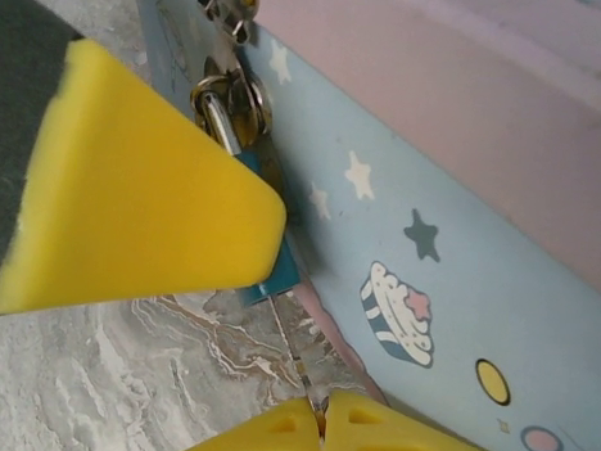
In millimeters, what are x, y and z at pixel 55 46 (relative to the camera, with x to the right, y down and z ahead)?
(-30, -22, 62)

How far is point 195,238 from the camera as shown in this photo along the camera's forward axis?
7.3cm

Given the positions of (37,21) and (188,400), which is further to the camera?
(188,400)

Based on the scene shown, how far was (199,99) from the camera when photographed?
0.316ft

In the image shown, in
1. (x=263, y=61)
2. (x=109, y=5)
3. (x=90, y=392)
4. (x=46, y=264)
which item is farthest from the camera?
(x=109, y=5)

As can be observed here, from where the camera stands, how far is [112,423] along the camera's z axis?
0.618 feet

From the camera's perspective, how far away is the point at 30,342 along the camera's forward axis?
22.5cm

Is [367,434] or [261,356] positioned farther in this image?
[261,356]

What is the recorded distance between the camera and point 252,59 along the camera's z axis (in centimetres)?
9.1

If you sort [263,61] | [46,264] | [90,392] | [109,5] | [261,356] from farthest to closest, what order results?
[109,5] → [90,392] → [261,356] → [263,61] → [46,264]

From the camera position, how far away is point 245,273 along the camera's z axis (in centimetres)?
8.0

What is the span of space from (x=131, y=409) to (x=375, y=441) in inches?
5.61

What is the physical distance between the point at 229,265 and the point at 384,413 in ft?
0.12

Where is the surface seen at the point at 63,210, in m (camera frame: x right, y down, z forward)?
(-0.028, -0.002, 0.060)

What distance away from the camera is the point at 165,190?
0.226 feet

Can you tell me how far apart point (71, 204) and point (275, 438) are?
0.04 metres

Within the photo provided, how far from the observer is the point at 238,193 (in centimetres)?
7.7

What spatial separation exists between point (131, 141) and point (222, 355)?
0.437ft

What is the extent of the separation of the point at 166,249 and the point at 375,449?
0.04 meters

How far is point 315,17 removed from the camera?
0.239 ft

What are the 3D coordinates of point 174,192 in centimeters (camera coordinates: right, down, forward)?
(-1.7, -0.5, 7.0)

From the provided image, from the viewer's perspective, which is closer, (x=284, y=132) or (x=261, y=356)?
(x=284, y=132)

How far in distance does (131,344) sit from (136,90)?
15.9 cm
